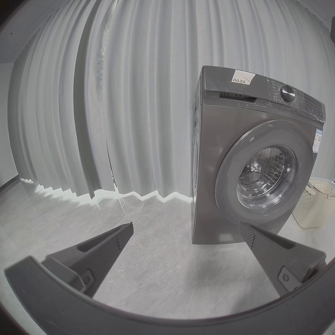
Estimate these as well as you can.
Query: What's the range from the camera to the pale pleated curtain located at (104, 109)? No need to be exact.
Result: 80cm from the camera.
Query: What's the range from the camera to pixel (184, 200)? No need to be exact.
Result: 97cm from the camera.
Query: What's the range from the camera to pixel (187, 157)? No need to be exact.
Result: 90cm from the camera.
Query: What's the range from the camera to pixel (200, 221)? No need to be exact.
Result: 48cm from the camera.
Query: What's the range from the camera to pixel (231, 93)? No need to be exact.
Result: 25cm from the camera.
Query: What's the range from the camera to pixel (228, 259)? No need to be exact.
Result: 46cm from the camera.
